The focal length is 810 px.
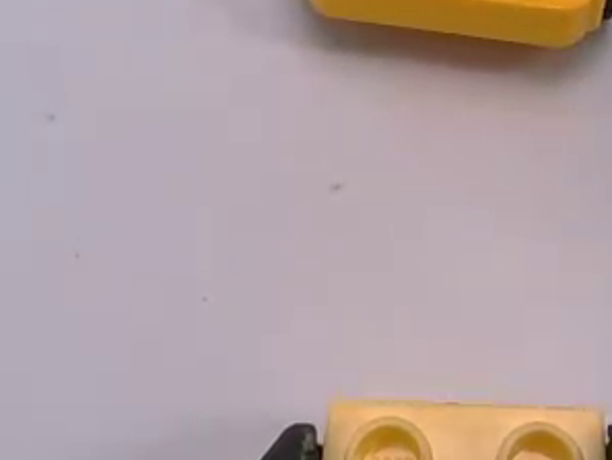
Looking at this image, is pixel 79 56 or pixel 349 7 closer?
pixel 349 7

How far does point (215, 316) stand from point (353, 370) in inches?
0.91

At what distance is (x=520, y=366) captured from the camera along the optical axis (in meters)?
0.12

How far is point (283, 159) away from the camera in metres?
0.14

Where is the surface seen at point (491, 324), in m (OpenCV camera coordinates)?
(0.028, 0.015, 0.122)

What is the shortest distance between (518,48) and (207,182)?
6.3cm

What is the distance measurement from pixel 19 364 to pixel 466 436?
0.07m

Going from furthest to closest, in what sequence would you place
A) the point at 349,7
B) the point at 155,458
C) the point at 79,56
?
the point at 79,56 > the point at 349,7 > the point at 155,458

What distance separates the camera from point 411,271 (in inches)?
5.03

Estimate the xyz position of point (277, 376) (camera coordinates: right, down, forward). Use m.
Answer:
(-0.004, 0.021, 0.122)

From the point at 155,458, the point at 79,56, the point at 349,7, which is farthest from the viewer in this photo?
the point at 79,56

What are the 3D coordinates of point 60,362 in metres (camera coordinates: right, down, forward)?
(-0.036, 0.019, 0.128)

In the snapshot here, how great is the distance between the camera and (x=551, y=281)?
0.12 metres

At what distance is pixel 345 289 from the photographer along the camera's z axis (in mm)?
128

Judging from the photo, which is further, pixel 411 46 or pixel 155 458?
pixel 411 46

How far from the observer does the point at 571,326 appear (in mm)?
119

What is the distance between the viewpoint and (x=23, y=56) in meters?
0.16

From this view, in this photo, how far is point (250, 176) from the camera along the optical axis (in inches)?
5.53

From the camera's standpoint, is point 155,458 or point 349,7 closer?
point 155,458

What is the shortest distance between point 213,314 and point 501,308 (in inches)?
1.75

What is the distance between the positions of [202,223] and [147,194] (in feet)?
0.04

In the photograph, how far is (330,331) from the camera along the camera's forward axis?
0.409 ft

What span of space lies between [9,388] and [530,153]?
3.53 inches
